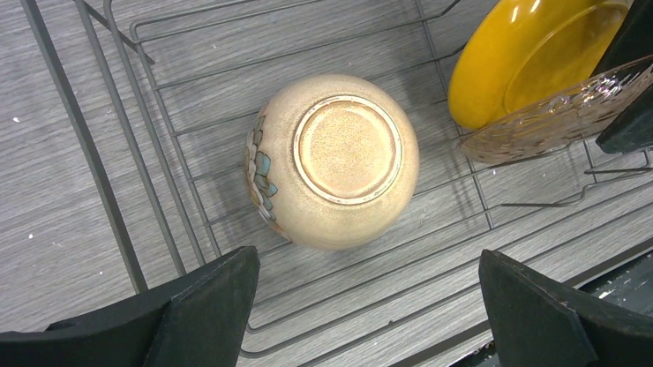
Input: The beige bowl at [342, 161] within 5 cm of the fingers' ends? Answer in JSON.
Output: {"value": false}
